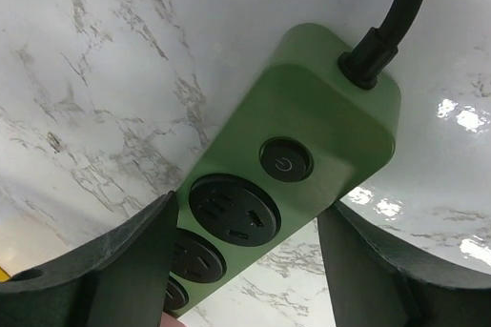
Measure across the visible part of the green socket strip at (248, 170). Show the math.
Physical size ≈ 4.5 cm
Endpoints: (211, 145), (315, 217)
Size in pixels = √((315 − 211)² + (217 − 145)²) = 126 px
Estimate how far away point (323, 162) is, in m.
0.115
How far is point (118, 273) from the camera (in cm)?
8.3
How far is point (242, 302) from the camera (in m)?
0.239
